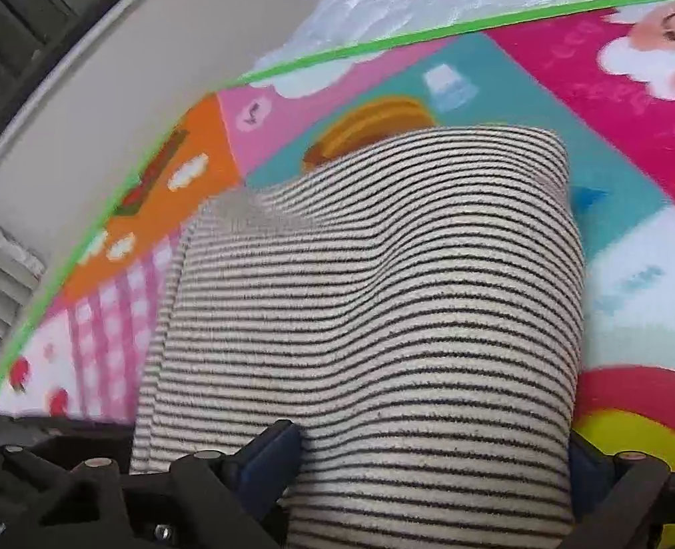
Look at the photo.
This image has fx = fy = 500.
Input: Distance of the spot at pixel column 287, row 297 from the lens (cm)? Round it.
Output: Roughly 16 cm.
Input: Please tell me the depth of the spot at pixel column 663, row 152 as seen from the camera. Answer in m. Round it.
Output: It's 0.17 m away.
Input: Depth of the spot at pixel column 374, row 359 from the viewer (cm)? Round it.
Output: That's 12 cm.
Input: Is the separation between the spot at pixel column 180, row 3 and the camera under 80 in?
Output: yes
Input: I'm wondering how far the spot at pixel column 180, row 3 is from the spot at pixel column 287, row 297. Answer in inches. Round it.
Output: Estimated: 57 in.
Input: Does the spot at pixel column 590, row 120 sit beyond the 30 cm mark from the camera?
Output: no
